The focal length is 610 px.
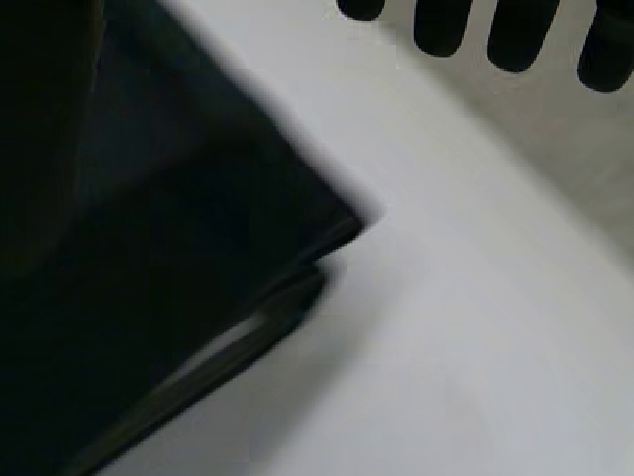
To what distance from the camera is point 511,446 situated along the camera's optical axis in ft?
0.962

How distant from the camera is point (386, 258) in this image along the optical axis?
33.4 centimetres

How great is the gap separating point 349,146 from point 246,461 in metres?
0.238

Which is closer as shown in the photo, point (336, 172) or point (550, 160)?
point (336, 172)

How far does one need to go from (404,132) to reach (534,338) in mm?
186

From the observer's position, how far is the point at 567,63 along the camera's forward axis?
567mm

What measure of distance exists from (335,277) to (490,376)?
4.06 inches

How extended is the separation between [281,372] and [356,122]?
236 millimetres

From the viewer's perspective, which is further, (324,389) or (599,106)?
(599,106)

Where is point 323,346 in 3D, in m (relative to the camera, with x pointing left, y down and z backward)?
(-0.003, 0.047, -0.261)

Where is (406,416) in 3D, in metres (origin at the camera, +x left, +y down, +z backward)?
(-0.039, 0.078, -0.263)

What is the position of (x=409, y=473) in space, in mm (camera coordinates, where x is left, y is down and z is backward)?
(-37, 95, -242)

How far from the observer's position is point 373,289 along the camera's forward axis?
309 mm

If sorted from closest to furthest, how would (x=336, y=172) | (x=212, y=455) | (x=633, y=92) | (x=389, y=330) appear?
(x=212, y=455), (x=389, y=330), (x=336, y=172), (x=633, y=92)

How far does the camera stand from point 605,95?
56.3 cm

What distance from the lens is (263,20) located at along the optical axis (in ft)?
1.461

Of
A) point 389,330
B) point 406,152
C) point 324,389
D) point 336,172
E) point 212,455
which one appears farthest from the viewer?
point 406,152

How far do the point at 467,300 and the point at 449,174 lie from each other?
140 mm

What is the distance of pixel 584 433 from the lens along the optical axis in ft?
1.112

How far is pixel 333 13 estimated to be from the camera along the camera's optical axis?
0.560 meters

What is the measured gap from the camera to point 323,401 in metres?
0.241

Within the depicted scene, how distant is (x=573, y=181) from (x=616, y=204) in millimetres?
48

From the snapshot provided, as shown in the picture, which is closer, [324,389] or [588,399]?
[324,389]
